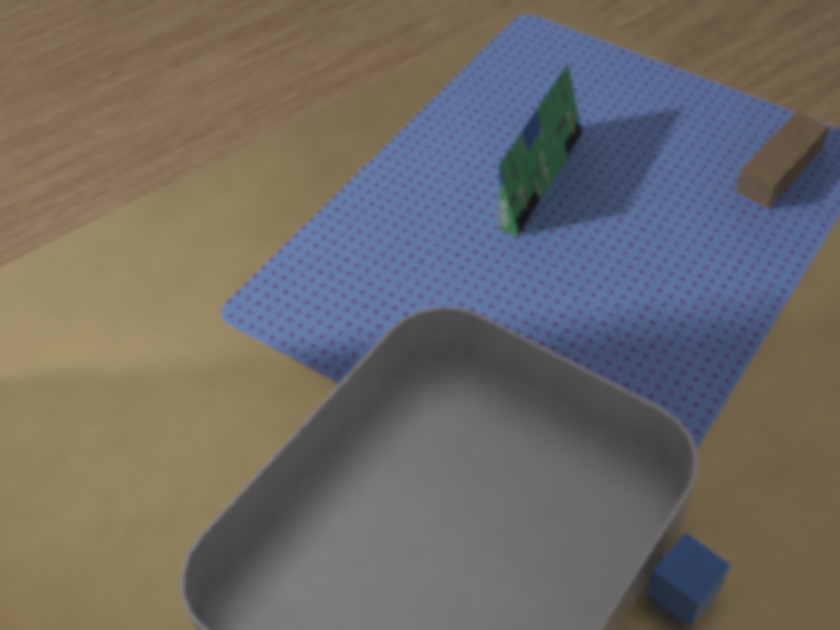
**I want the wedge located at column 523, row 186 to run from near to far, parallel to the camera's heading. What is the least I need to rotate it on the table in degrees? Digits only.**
33

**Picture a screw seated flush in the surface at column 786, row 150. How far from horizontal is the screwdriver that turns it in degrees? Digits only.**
89

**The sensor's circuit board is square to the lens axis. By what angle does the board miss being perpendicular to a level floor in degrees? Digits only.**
50

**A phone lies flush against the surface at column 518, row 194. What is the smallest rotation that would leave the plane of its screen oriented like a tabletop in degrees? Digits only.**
77

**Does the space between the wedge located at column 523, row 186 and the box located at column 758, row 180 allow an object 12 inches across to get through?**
no

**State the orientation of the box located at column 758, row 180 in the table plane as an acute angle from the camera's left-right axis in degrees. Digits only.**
48

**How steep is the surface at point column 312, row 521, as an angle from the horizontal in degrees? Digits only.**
0

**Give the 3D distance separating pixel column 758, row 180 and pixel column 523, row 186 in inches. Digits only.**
8

